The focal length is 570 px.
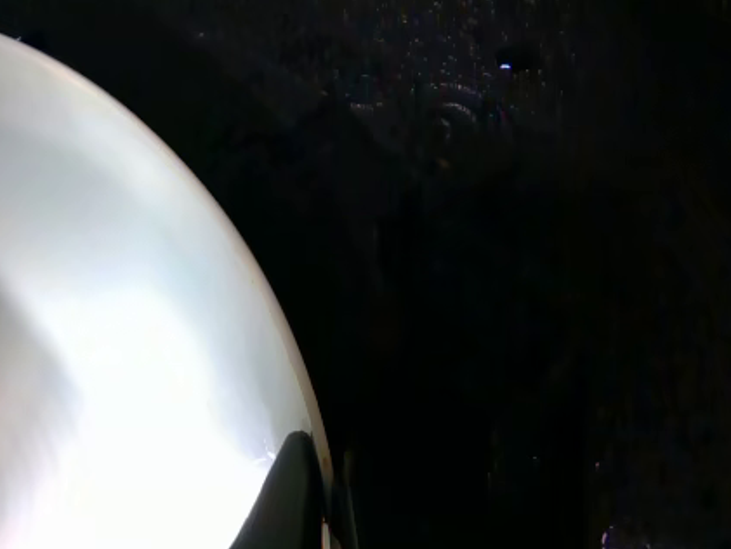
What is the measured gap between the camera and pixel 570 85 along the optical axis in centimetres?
9.3

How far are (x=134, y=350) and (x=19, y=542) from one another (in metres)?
0.053

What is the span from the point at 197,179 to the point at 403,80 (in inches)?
1.60

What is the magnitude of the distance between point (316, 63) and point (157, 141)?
3.2 cm

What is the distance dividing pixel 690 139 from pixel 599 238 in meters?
0.020

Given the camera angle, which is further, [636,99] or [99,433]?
[99,433]

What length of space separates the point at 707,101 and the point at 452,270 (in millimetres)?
46

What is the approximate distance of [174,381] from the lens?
108 mm

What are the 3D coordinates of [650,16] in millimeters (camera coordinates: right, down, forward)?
(44, -40, 90)

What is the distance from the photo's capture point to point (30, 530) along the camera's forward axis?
0.379 ft

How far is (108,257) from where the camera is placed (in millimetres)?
108

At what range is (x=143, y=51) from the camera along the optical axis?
102mm

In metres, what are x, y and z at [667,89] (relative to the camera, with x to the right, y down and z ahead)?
(0.046, -0.029, 0.091)

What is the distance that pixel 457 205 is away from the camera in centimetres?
9.6

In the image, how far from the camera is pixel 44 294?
11.1 centimetres

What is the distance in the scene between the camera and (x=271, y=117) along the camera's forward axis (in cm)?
9.9

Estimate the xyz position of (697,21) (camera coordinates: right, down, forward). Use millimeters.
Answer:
(50, -38, 89)

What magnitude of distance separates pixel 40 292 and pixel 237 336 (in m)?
0.045

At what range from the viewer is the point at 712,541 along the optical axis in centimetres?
9.4
